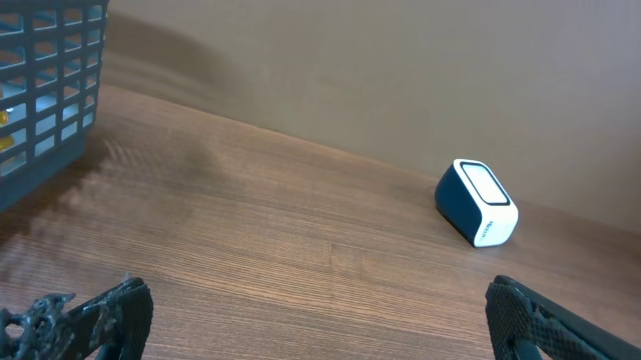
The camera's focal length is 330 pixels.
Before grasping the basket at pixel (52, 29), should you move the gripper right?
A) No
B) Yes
A) No
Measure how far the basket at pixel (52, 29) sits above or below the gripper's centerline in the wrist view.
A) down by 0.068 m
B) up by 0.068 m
B) up by 0.068 m
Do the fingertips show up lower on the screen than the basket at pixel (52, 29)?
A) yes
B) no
A) yes
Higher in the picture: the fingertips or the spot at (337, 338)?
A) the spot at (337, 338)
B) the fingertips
B) the fingertips
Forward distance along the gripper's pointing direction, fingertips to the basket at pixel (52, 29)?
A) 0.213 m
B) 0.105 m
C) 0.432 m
A) 0.213 m
